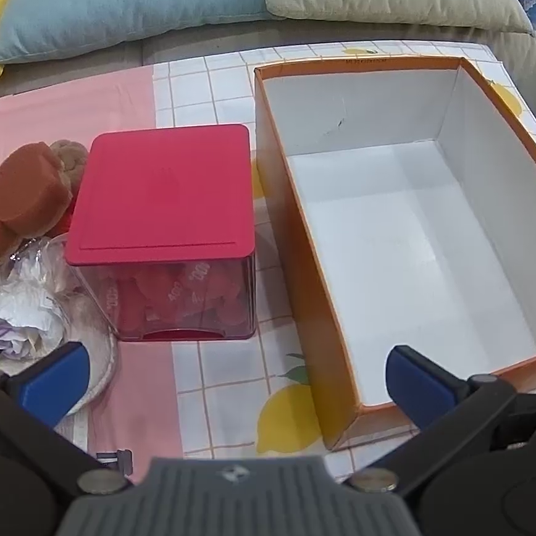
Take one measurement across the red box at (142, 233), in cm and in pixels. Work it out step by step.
Real size ≈ 11.8 cm
Edges: (68, 236), (254, 230)
Size in the image = √((254 − 68)² + (236 − 230)²) = 186 px
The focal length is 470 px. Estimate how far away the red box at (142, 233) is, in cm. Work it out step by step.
Distance = focal length × real size / size in the image = 470 × 11.8 / 186 = 29.8 cm
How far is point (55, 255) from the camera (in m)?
0.345
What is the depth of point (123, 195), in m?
0.301
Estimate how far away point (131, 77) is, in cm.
58.7
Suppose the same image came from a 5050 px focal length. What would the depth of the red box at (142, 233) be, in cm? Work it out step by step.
Distance = focal length × real size / size in the image = 5050 × 11.8 / 186 = 320.4 cm
